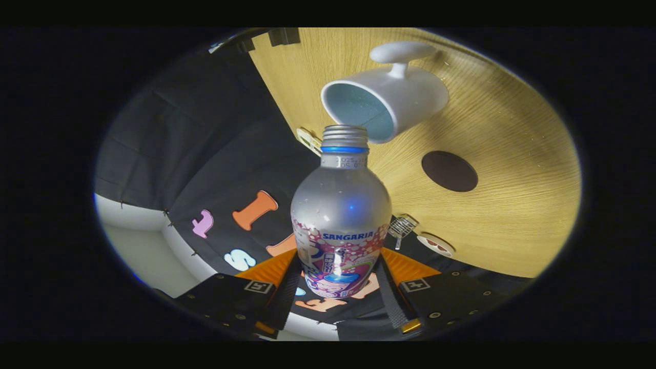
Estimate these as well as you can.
Prompt: Which has the larger distance to the camera, the dark round coaster at (449, 171) or the silver bottle at (341, 216)? Answer in a sentence.
Response: When the dark round coaster at (449, 171) and the silver bottle at (341, 216) are compared by camera distance, the farther is the dark round coaster.

Prompt: which one is more distant point (204, 233) or point (406, 282)
Answer in a sentence.
Response: Ranking point (204, 233) and point (406, 282) by depth, the farther comes out as point (204, 233).

Prompt: How far is point (308, 304) from me, looking through this camera? Answer in a sentence.
Response: In this image, the depth of point (308, 304) is roughly 0.69 m.

